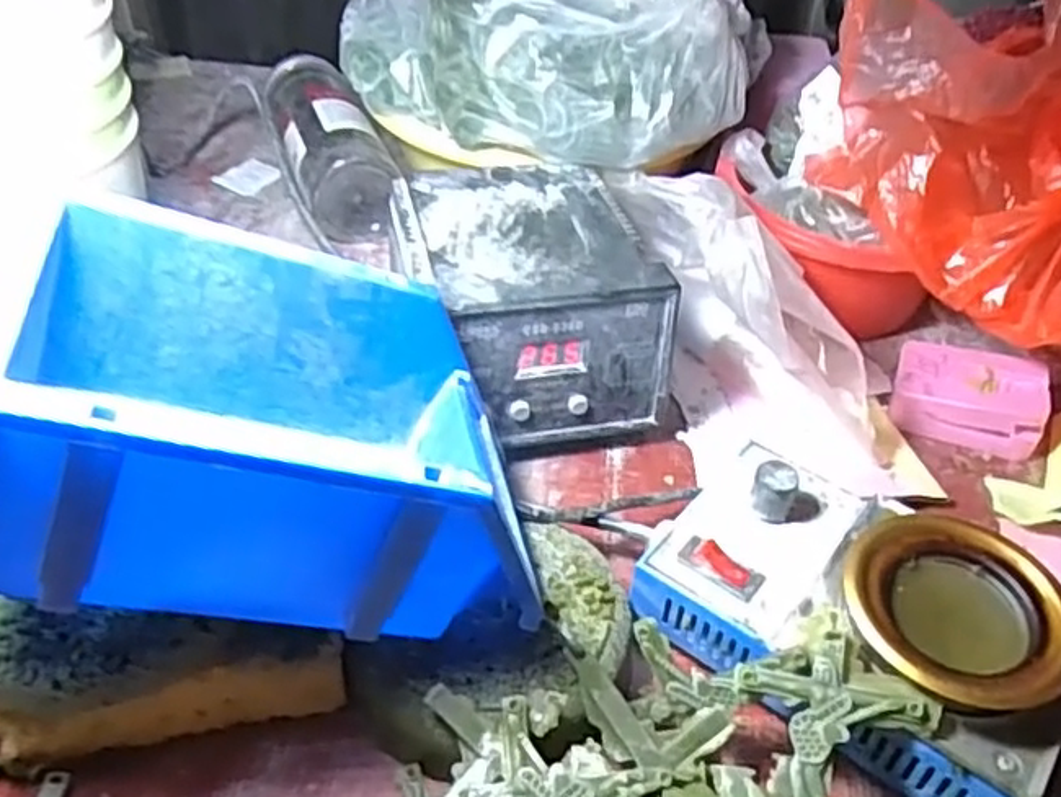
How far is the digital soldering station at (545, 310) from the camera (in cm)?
46.2
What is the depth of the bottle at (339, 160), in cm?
60.4
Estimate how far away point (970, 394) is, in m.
0.466
